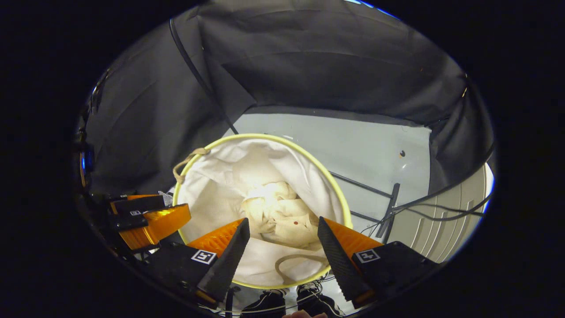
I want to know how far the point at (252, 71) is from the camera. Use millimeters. roughly 673 mm
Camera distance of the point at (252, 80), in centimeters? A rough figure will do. roughly 74 cm
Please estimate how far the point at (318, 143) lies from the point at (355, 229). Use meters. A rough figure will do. roughly 0.54 m
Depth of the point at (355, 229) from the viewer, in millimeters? roughly 511 mm
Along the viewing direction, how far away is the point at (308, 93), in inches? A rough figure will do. roughly 30 in
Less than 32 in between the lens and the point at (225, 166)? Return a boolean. true
